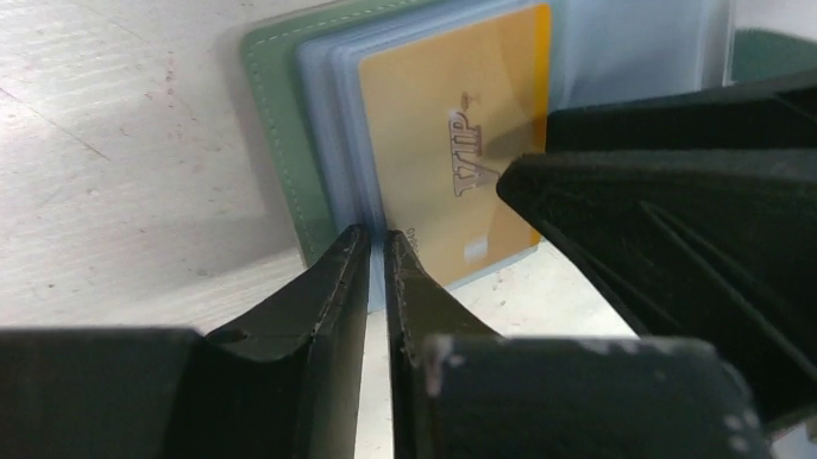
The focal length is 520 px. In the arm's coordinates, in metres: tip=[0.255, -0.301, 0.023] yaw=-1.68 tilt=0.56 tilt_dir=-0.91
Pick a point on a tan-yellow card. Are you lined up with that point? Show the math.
Tan-yellow card: pixel (453, 87)
Where the gripper would land: (359, 215)
Gap right in the picture ≈ 0.023 m
Gap up in the picture ≈ 0.042 m
Picture right, in the arm's axes = (cos(yaw), sin(yaw)) = (cos(-1.68), sin(-1.68)) = (-0.109, -0.994)
Picture up, in the arm's axes = (-sin(yaw), cos(yaw)) = (0.994, -0.109)
Move = gap right × picture right + gap up × picture up = 0.023 × (-0.109, -0.994) + 0.042 × (0.994, -0.109) = (0.039, -0.027) m
Target = tip + move = (0.255, -0.301) + (0.039, -0.027) = (0.294, -0.328) m
Distance to move = √(0.039² + (-0.027)²) = 0.047 m
Lined up (within 0.02 m)? 0.047 ≥ 0.02, so no
